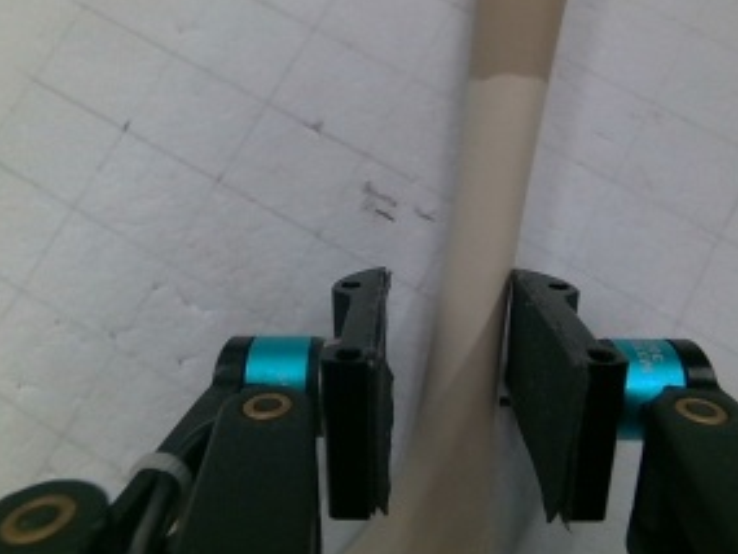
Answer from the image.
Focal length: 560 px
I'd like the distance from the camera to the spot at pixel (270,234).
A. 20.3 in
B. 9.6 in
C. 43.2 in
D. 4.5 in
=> D. 4.5 in
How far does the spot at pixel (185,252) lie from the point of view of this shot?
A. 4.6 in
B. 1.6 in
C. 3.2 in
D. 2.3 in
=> A. 4.6 in
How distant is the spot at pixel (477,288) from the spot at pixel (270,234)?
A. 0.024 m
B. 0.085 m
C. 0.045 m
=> C. 0.045 m
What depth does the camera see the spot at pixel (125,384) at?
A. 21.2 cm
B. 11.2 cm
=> B. 11.2 cm
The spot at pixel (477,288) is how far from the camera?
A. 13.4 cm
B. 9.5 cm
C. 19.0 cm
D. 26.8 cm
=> B. 9.5 cm
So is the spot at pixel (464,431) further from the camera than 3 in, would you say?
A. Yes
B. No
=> A. Yes
